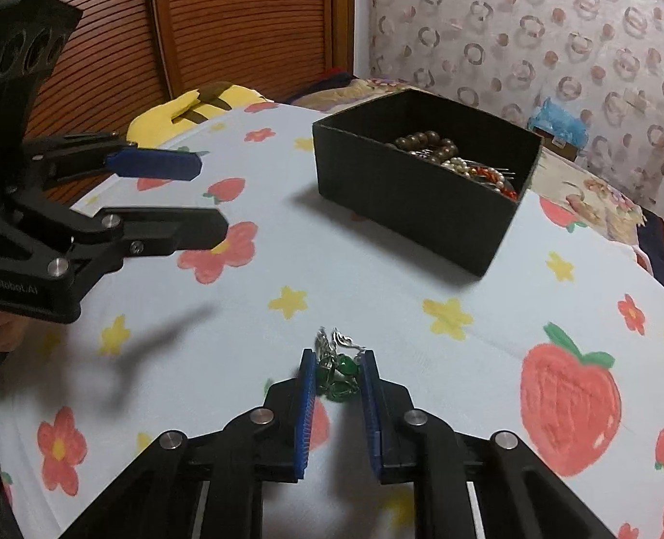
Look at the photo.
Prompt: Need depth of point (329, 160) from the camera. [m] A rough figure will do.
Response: About 0.18 metres.

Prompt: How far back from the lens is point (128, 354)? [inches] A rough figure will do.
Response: The camera is 5 inches from point (128, 354).

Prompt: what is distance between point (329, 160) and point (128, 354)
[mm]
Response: The distance is about 169 millimetres.

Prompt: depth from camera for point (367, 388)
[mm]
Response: 96 millimetres or so.

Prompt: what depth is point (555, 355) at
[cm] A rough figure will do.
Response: It's roughly 12 centimetres from the lens.

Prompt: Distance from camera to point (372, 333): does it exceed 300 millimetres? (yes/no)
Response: no

